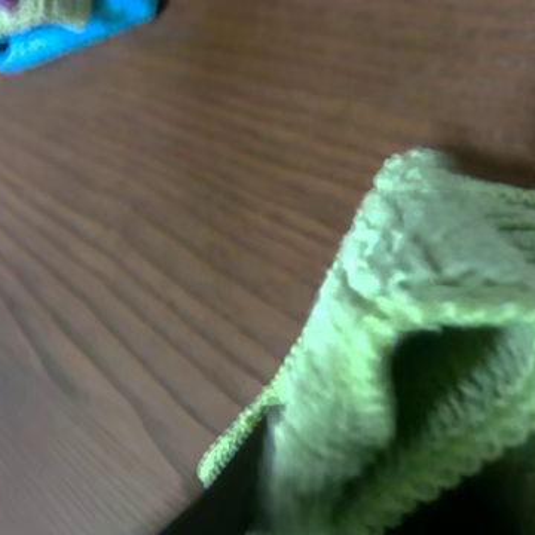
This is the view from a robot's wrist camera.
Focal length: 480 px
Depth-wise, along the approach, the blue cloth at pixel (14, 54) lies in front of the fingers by seventeen centimetres.
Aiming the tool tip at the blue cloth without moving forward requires fifteen centimetres left and seven centimetres up.
